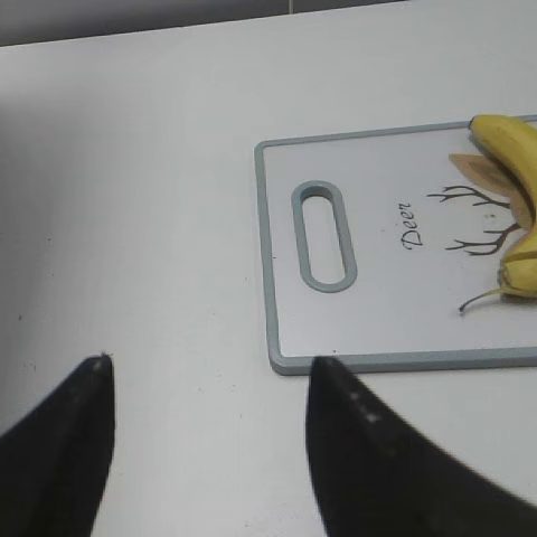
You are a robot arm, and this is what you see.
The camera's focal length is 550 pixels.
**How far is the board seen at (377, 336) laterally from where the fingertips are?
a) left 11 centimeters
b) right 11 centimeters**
b) right 11 centimeters

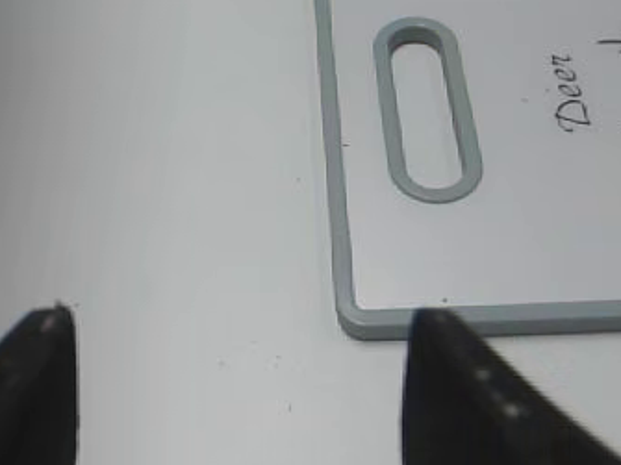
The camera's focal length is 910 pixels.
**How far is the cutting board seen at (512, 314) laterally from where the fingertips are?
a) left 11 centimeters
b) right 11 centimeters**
b) right 11 centimeters

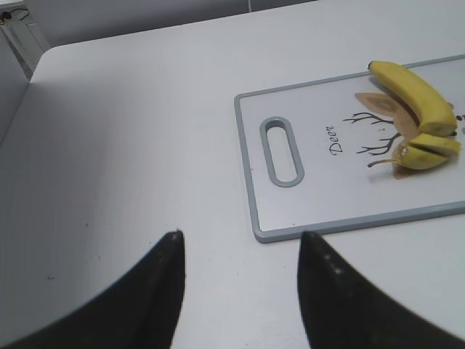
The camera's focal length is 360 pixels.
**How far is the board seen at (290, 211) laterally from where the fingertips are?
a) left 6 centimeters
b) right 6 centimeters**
b) right 6 centimeters

